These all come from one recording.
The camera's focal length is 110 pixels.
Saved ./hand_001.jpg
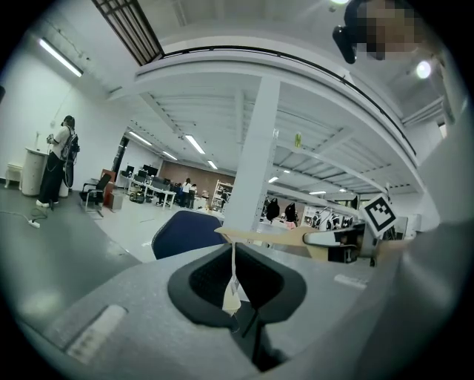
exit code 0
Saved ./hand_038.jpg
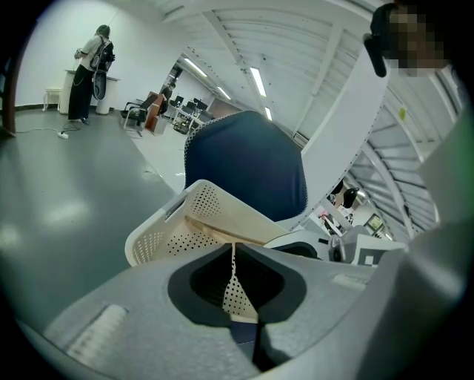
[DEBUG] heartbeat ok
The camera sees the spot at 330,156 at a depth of 0.45 metres.
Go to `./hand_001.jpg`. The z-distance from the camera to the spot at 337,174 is 1.16 metres.
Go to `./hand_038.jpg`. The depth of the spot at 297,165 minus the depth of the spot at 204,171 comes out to 0.06 metres.
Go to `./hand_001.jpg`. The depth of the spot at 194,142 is 3.10 metres.
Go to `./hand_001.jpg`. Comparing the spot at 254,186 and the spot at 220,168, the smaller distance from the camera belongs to the spot at 254,186.
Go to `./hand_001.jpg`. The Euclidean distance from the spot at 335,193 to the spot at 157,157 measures 8.93 metres.
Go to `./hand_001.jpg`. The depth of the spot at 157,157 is 5.10 metres.
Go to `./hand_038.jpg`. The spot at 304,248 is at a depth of 0.14 metres.
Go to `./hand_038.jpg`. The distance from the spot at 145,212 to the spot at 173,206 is 0.79 metres.
